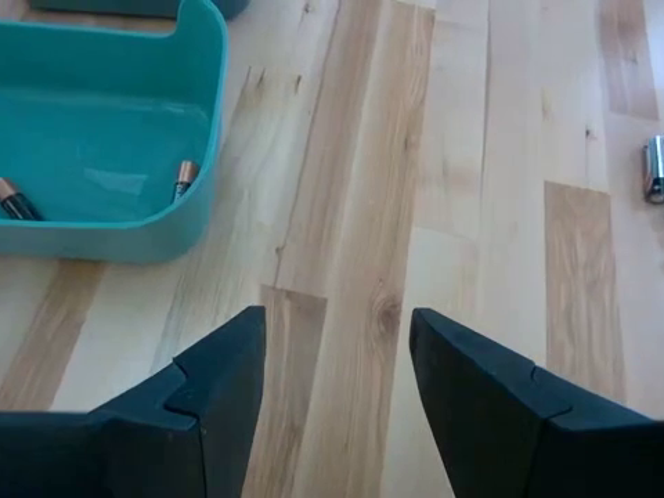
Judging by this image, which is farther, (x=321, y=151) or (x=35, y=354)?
(x=321, y=151)

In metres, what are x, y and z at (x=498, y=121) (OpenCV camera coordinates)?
(0.120, -0.092, 0.332)

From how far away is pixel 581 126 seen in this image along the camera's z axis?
0.340 metres

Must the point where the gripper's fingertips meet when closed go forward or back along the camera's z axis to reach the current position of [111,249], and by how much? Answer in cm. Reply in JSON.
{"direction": "forward", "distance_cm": 10.7}

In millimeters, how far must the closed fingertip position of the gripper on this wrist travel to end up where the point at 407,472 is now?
159

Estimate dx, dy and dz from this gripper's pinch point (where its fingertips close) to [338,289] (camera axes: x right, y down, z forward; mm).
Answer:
(1, 4, 156)

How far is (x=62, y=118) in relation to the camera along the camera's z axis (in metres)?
0.283

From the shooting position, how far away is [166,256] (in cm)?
24.7

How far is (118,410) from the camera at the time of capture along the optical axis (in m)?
0.059

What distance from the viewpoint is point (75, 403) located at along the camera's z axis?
22.1 cm

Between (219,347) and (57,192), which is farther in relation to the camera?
(57,192)

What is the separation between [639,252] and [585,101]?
12.3cm

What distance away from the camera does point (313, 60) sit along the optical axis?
0.334 metres

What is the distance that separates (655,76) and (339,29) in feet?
0.826

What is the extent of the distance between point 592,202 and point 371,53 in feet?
0.623

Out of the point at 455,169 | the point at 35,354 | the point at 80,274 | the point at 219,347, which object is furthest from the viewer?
the point at 455,169

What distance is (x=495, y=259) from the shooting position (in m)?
0.288

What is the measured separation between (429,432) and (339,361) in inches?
2.36

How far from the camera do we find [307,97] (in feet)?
1.046

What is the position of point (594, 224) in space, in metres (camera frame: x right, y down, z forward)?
(0.173, -0.016, 0.307)

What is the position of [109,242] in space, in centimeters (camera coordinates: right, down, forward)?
(-10.6, -0.3, 20.6)

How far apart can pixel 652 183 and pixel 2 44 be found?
1.400ft

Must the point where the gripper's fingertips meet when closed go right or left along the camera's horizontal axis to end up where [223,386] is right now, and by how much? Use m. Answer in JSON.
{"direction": "left", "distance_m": 0.019}

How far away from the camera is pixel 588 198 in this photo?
12.40 inches

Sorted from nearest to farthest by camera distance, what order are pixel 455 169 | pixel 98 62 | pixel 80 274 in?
pixel 80 274 → pixel 98 62 → pixel 455 169

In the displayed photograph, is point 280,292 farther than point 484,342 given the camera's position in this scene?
Yes

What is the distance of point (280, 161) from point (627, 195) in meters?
0.239
